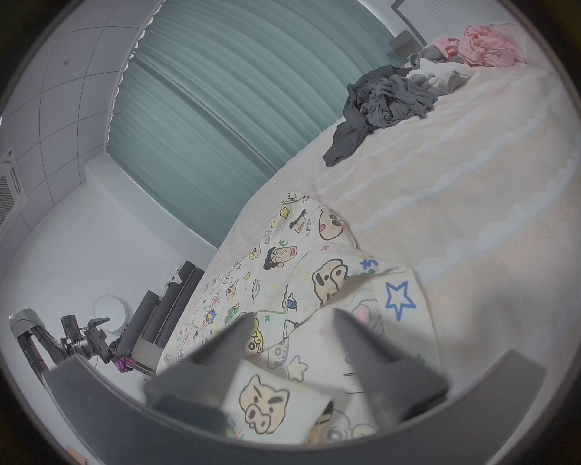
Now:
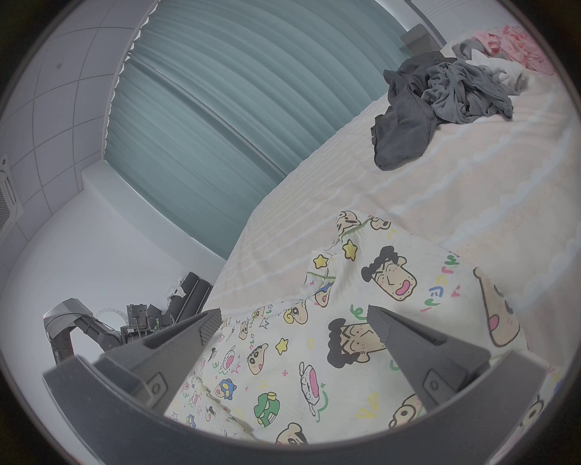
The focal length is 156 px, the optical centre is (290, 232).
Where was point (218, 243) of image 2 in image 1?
[212, 233]
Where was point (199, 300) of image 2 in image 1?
[194, 286]
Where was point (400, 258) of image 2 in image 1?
[305, 213]
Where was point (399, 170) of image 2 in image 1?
[335, 166]
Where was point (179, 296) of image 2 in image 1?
[176, 283]
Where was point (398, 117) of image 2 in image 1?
[349, 125]
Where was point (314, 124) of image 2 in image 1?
[303, 124]
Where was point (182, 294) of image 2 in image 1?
[179, 281]
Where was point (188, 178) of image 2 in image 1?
[187, 171]
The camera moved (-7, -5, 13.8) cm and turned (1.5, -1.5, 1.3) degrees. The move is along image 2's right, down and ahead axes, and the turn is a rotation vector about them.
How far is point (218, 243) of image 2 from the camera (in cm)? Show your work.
Match in image 1: (212, 233)
Lens distortion: small
Without the rotation = (212, 233) rotated by (-1.5, 1.5, -1.3) degrees = (217, 239)
Shift in y = 239 - 243 = -4 px, too small to triangulate
Depth by eye ≈ 208.6 cm
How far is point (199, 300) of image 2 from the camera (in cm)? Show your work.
Match in image 1: (194, 286)
Lens distortion: too large to triangulate
Depth by eye ≈ 174.0 cm
